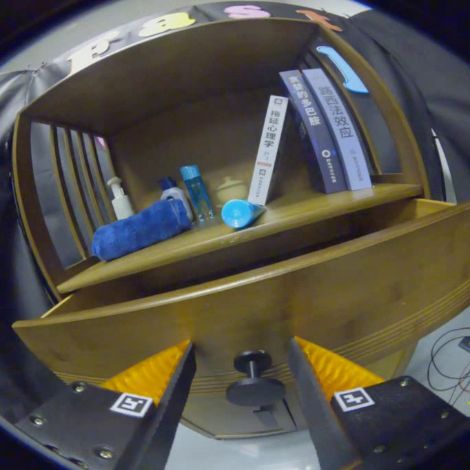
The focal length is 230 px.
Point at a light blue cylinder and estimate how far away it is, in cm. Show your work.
Position in the image: (240, 212)
Endpoints: (221, 208), (256, 220)
Apparent size = √((256 - 221)² + (220 - 208)²) = 37 px
True size ≈ 4.0 cm
Distance = focal length · true size / apparent size = 230 · 4.0 / 37 = 24.9 cm
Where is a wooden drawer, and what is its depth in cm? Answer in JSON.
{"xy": [319, 289], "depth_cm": 13.5}
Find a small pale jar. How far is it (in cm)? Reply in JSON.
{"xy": [231, 187], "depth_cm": 45.0}
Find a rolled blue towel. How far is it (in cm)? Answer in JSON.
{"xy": [140, 229], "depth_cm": 32.7}
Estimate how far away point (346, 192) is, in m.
0.293
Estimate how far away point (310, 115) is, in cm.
27.8
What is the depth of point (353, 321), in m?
0.144
